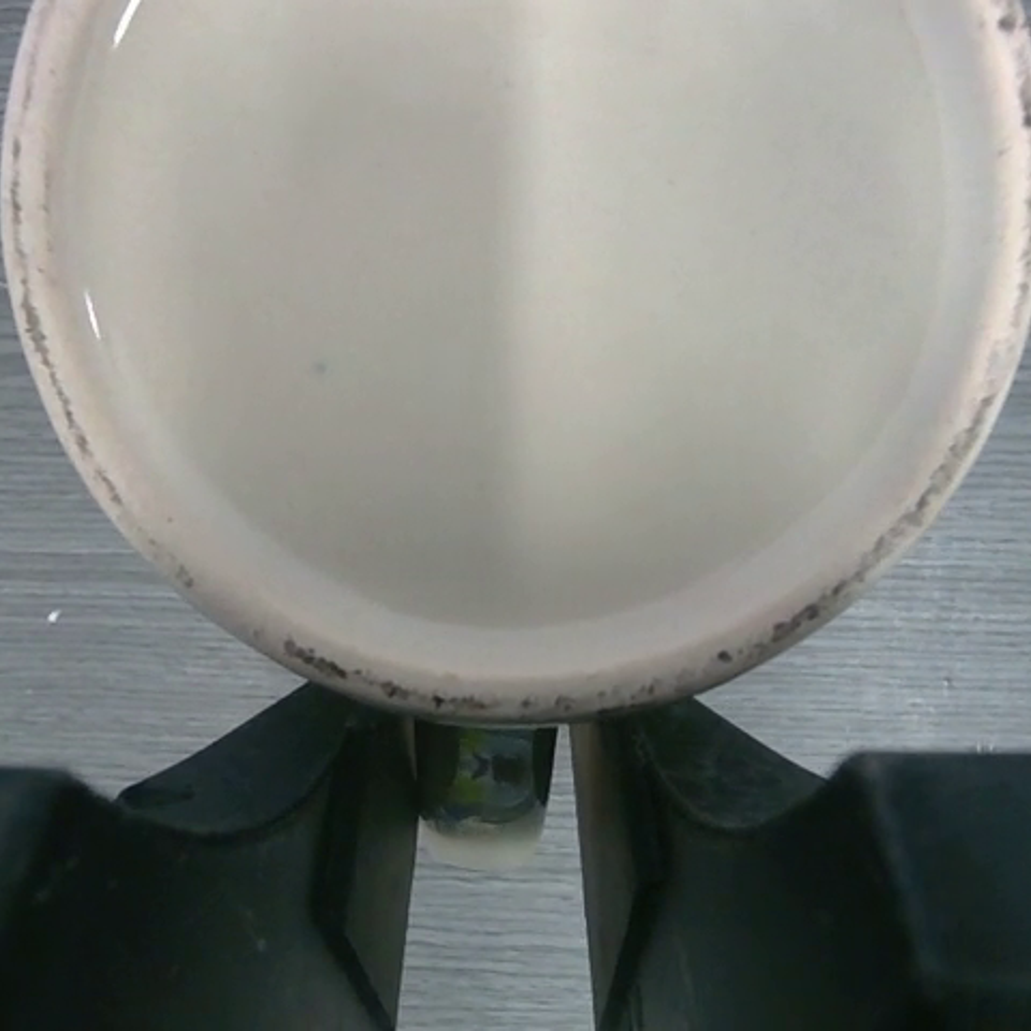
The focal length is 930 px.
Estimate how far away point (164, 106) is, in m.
0.089
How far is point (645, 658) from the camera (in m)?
0.085
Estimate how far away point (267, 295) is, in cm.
9.1
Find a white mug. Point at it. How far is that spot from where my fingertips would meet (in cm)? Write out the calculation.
Where the fingertips would meet: at (495, 632), depth ≈ 14.9 cm
White mug: at (527, 288), depth ≈ 9.0 cm
Ahead = object depth - fingertip depth = 9.0 - 14.9 = -5.9 cm
Right of the fingertips ≈ 0.4 cm
Down from the fingertips ≈ -4.0 cm
Distance = √(ahead² + right² + down²) = √((-5.9)² + 0.4² + (-4.0)²) = 7.1 cm
